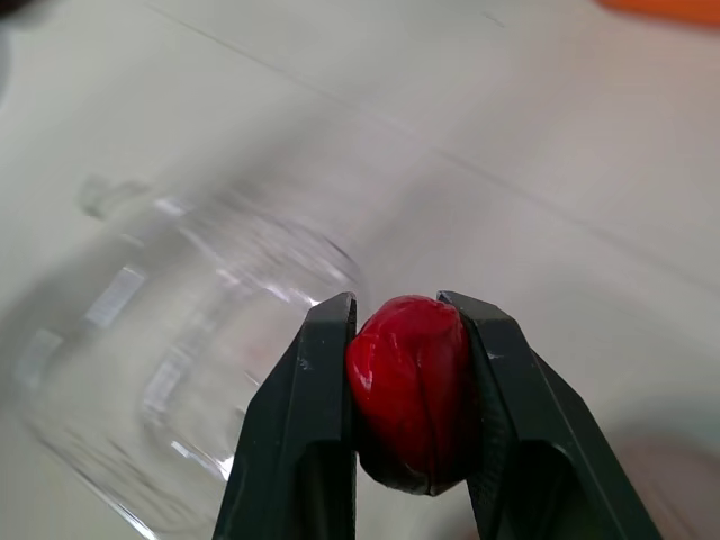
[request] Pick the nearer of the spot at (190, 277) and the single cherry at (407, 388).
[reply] the single cherry at (407, 388)
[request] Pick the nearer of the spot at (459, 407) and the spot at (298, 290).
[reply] the spot at (459, 407)
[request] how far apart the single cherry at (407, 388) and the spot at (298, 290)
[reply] about 25 cm
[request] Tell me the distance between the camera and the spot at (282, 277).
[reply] about 31 cm
